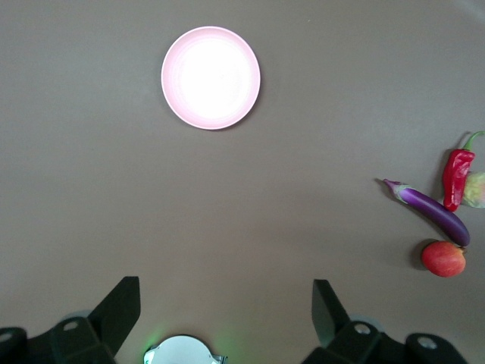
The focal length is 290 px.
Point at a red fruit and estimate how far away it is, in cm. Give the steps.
Position in the image: (442, 257)
Opposite edges: (443, 241), (443, 276)
Size in pixels = 276 - 241 = 35 px
Real size ~ 7.5 cm
Distance from the camera = focal length * real size / size in pixels = 290 * 7.5 / 35 = 62.1 cm
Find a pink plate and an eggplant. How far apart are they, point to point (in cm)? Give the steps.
Pink plate: pixel (211, 77), depth ~ 60.1 cm
Eggplant: pixel (423, 204), depth ~ 61.4 cm
Difference in the image plane ~ 51.6 cm
Depth difference = 61.4 - 60.1 = 1.3 cm
Distance = sqrt(difference in the image plane**2 + depth difference**2) = sqrt(51.6**2 + 1.3**2) = 51.6 cm
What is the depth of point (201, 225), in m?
0.663
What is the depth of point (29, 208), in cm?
65.2
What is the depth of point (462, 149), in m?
0.622
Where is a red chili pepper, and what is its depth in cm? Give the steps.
Position in the image: (460, 159)
Opposite edges: (445, 206), (468, 139)
Size in pixels = sqrt((468 - 445)**2 + (206 - 139)**2) = 71 px
Real size ~ 15.5 cm
Distance from the camera = focal length * real size / size in pixels = 290 * 15.5 / 71 = 63.3 cm
